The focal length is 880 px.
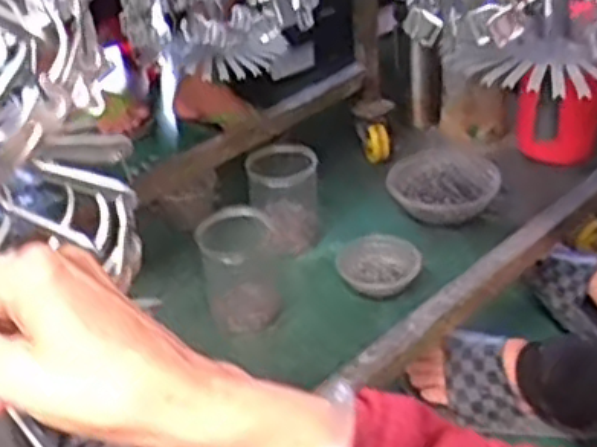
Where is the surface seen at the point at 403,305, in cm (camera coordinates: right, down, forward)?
(14.2, 11.1, 119.5)

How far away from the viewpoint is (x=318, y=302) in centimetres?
121.3

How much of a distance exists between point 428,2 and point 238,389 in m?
0.58

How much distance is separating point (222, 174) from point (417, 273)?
39.4 centimetres

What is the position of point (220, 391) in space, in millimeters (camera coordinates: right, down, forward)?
(-28, 61, 323)

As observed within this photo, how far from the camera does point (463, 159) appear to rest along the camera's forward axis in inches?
56.09

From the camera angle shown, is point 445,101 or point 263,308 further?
point 445,101

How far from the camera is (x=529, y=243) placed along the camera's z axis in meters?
1.02

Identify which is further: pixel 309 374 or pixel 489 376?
pixel 309 374

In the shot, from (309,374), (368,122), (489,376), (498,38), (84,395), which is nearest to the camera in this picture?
(84,395)

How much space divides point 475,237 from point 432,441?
1.00 meters

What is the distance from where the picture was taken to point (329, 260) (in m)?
1.27

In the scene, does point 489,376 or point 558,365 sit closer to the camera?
point 558,365

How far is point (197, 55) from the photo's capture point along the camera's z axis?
1092mm

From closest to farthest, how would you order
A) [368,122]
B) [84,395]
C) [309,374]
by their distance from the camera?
1. [84,395]
2. [309,374]
3. [368,122]

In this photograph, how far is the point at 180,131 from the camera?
5.465ft

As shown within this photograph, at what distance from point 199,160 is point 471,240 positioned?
42.4 cm

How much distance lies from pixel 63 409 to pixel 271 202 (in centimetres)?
97.9

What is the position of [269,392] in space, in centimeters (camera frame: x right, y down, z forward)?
(-1.1, 6.4, 33.4)

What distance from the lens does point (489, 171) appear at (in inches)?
53.40

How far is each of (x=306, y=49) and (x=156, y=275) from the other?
721mm

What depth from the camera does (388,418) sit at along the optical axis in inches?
13.20

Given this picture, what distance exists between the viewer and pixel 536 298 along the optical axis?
3.814 feet
